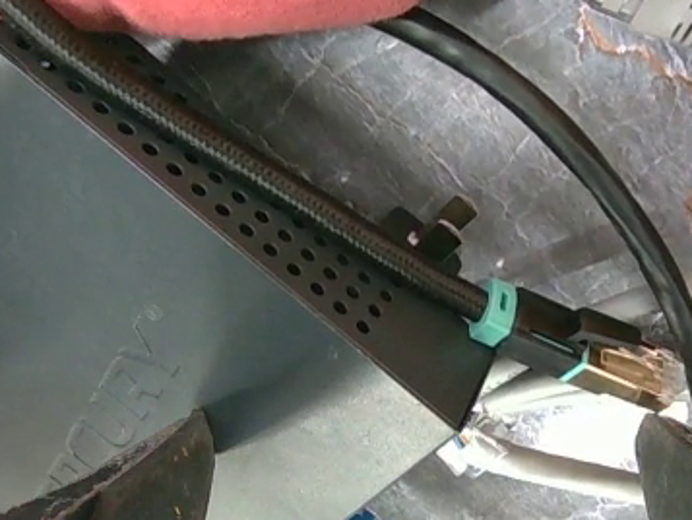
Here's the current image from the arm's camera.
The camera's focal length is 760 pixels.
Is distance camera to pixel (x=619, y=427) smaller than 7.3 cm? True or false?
false
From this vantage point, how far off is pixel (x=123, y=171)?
13.0 cm
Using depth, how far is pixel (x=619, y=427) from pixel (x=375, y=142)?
9.0 cm
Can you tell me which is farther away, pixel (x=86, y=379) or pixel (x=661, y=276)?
pixel (x=86, y=379)
